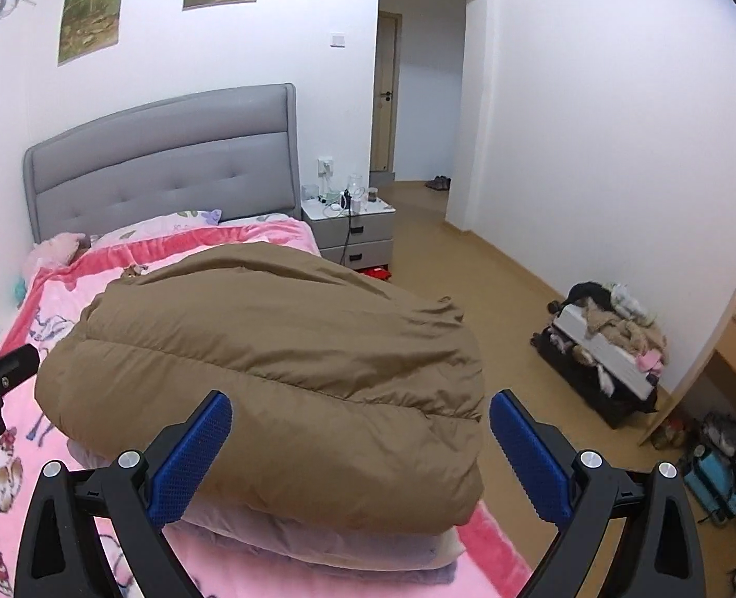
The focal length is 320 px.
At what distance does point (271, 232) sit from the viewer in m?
1.355

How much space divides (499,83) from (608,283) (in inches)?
60.46

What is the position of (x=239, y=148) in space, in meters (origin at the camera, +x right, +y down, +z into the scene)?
(-0.690, -0.817, 1.498)

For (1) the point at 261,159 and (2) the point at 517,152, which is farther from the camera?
(2) the point at 517,152

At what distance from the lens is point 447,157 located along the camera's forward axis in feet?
10.547

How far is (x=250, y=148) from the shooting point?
1.523m

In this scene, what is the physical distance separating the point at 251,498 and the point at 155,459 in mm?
202

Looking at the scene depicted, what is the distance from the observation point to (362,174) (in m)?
1.874

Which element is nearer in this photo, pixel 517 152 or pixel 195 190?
pixel 195 190

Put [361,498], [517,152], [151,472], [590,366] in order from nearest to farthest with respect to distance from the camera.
[151,472] < [361,498] < [590,366] < [517,152]

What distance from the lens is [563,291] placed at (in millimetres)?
1830

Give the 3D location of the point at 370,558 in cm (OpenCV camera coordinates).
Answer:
(0.5, 28.7, 27.0)

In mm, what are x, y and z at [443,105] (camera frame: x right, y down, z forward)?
(797, -2016, 2839)

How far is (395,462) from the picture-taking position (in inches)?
9.10

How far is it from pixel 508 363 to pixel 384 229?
965mm

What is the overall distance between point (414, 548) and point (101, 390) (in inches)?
14.60

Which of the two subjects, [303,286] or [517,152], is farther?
[517,152]

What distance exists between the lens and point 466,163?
230.3 centimetres

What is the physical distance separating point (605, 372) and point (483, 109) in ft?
6.301

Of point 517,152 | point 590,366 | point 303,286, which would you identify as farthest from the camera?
point 517,152

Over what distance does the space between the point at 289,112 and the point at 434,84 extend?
6.518 feet

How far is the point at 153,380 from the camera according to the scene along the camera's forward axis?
0.800 feet

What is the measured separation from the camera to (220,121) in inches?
55.08
